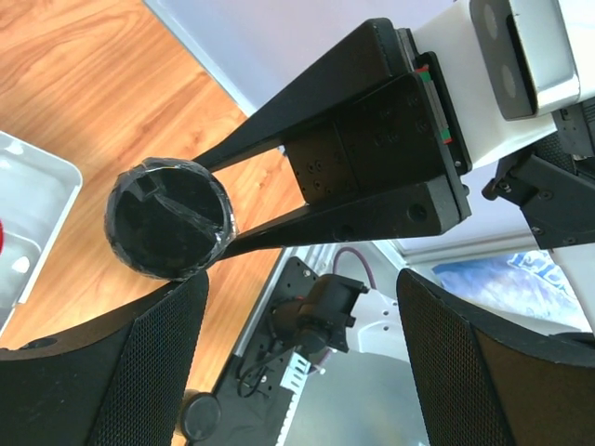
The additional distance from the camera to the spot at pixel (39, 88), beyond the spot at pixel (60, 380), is 32 centimetres.
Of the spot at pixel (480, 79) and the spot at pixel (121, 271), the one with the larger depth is the spot at pixel (121, 271).
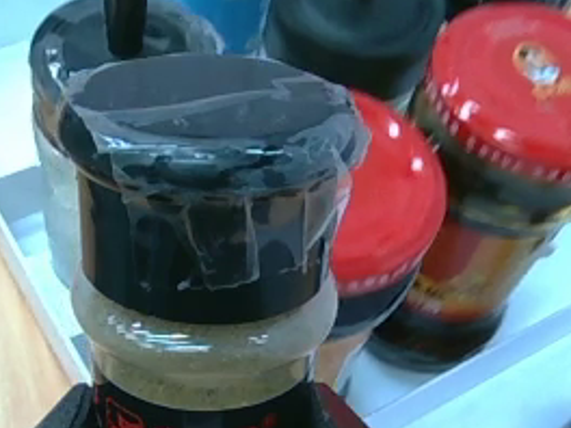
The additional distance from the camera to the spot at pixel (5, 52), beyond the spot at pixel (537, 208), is 16 centimetres.
